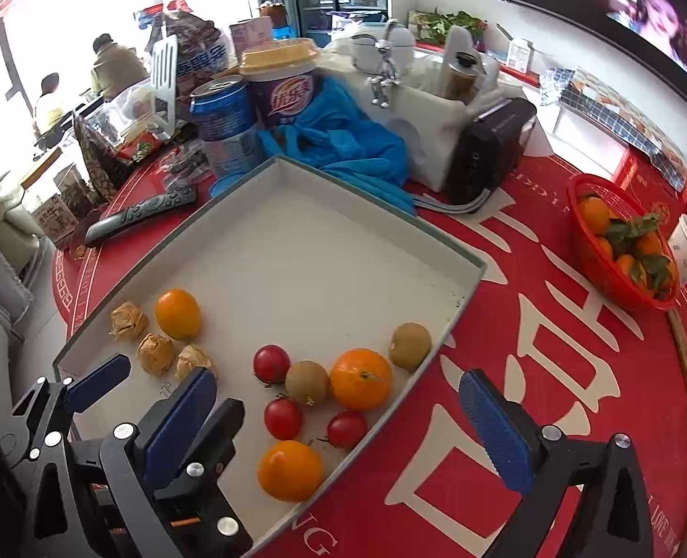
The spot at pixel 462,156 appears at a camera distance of 21 cm.
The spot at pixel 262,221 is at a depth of 25 cm.
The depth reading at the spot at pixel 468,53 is 16 cm.
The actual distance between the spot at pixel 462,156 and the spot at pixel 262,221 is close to 18 cm.
